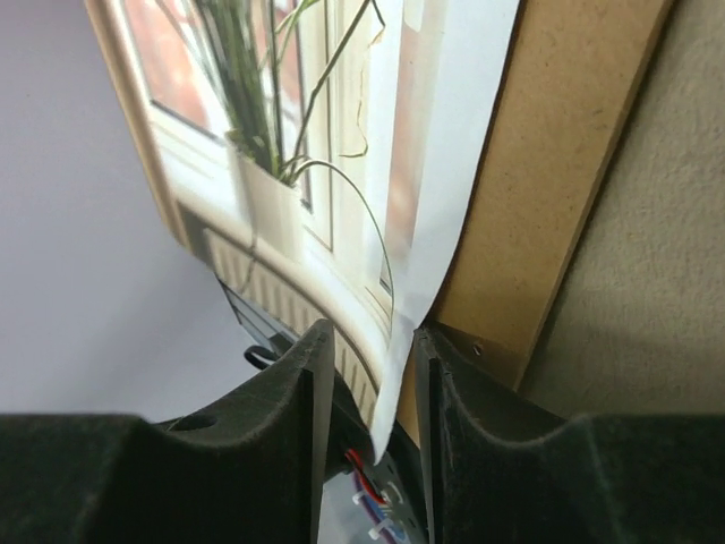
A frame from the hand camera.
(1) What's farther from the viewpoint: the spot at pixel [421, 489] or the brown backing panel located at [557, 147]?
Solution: The spot at pixel [421, 489].
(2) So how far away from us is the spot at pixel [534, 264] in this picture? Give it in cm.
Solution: About 9.8 cm.
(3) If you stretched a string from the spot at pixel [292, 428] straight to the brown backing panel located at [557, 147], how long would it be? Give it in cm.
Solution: About 6.2 cm.
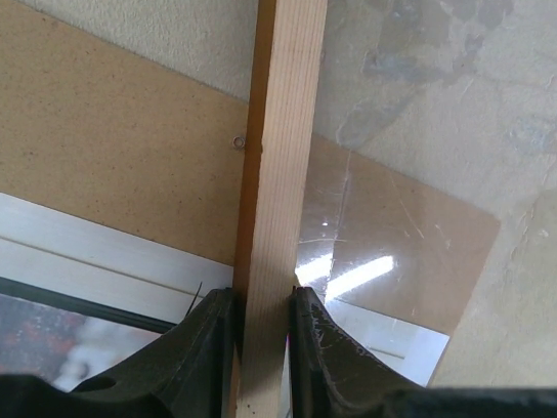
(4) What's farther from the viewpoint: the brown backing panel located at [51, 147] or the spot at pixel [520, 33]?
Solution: The spot at pixel [520, 33].
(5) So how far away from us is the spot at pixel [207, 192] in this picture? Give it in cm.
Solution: About 14.3 cm.
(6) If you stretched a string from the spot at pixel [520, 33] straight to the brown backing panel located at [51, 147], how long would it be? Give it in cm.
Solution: About 17.3 cm.
